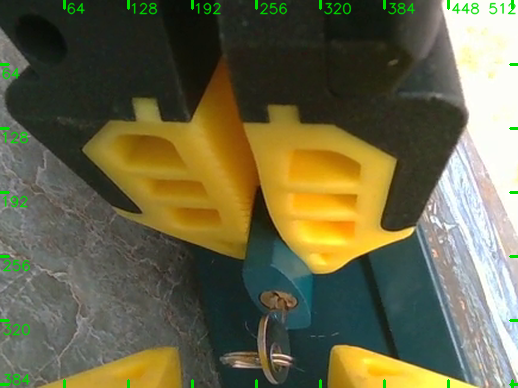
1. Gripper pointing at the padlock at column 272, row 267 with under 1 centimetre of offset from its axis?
no
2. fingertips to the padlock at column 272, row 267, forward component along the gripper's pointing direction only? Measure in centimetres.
about 0.6 centimetres
